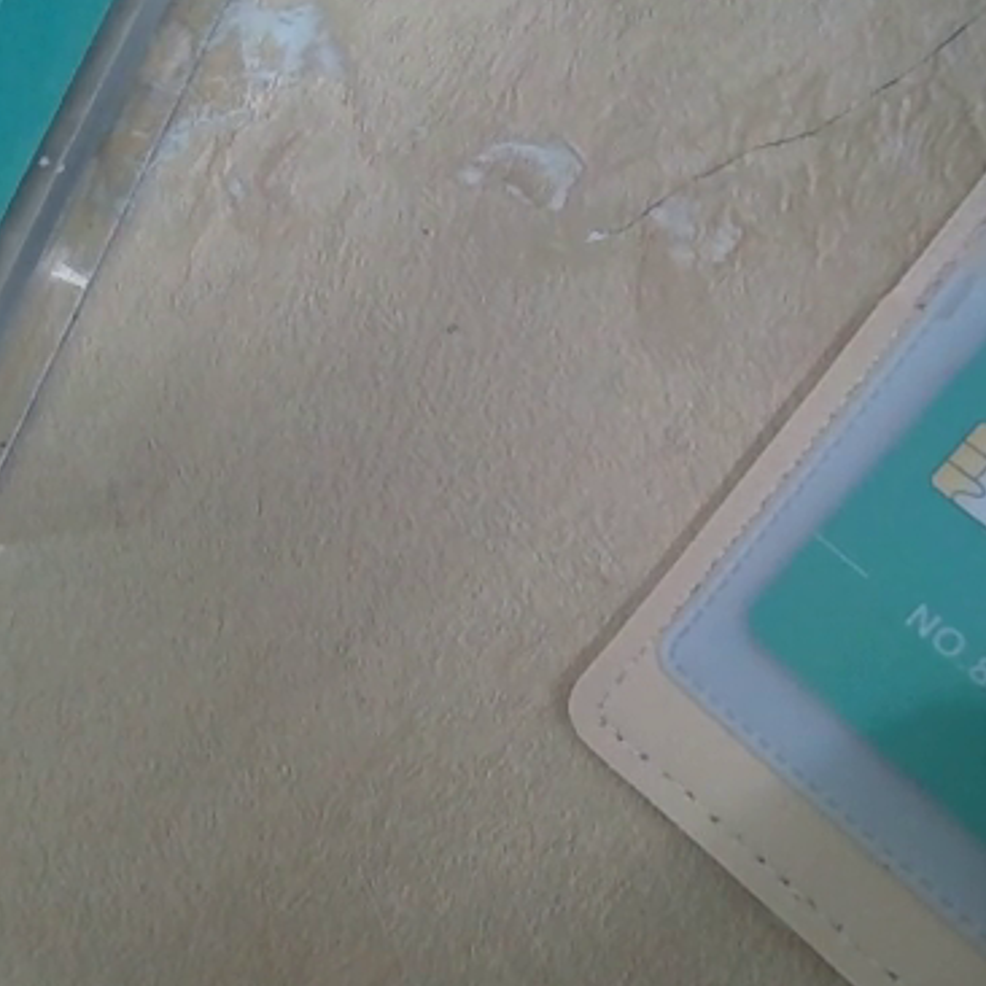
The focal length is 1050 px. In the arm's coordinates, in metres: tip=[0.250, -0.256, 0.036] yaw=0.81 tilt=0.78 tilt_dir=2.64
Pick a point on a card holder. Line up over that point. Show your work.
Card holder: pixel (779, 747)
Spot straight below the gripper: (538, 777)
Gap right in the picture ≈ 0.026 m
Gap up in the picture ≈ 0.002 m
Picture right, in the arm's axes = (cos(yaw), sin(yaw)) = (cos(0.81), sin(0.81)) = (0.689, 0.724)
Picture up, in the arm's axes = (-sin(yaw), cos(yaw)) = (-0.724, 0.689)
Move = gap right · picture right + gap up · picture up = 0.026 · (0.689, 0.724) + 0.002 · (-0.724, 0.689) = (0.016, 0.020) m
Target = tip + move = (0.250, -0.256) + (0.016, 0.020) = (0.266, -0.236) m
Length of the move = √(0.016² + 0.020²) = 0.026 m
Lined up already (within 0.02 m)? 0.026 ≥ 0.02, so no
